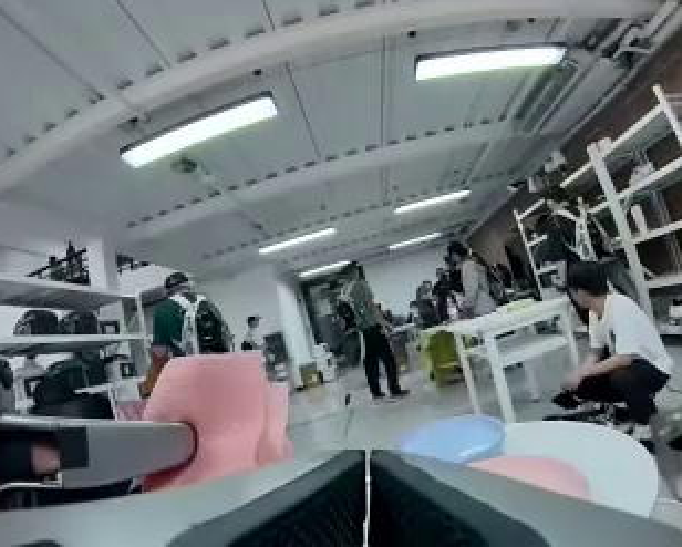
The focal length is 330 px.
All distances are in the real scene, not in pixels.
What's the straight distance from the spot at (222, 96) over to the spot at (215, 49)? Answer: About 0.50 metres.
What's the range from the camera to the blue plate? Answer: About 0.67 metres.
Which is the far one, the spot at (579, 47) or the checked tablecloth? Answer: Not in view.
